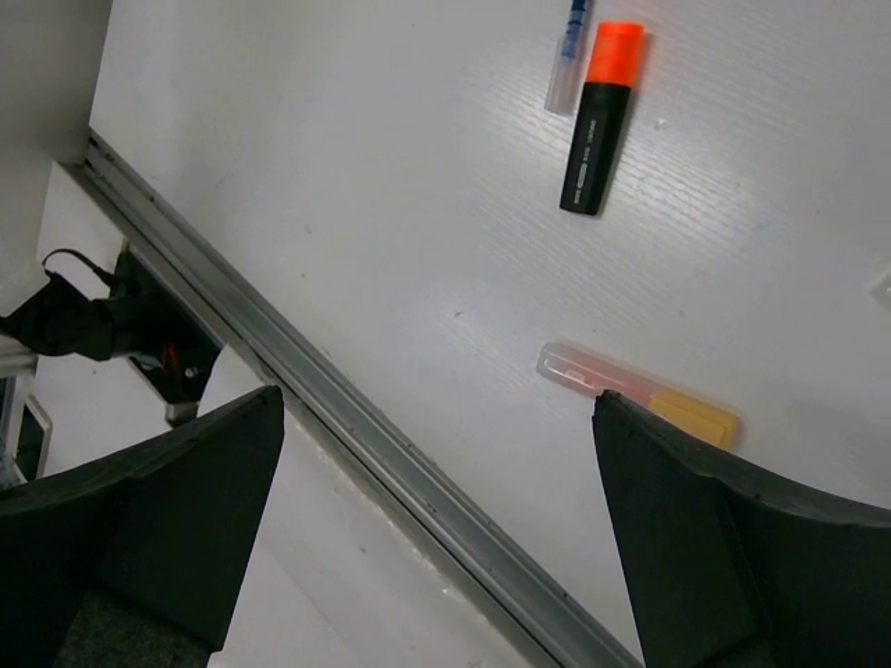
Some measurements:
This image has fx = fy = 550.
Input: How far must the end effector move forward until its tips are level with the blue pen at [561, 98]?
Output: ~243 mm
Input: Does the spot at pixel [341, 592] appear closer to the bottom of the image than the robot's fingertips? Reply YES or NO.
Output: YES
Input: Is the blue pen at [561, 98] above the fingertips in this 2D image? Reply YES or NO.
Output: YES
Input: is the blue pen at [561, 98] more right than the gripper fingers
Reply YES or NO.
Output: YES
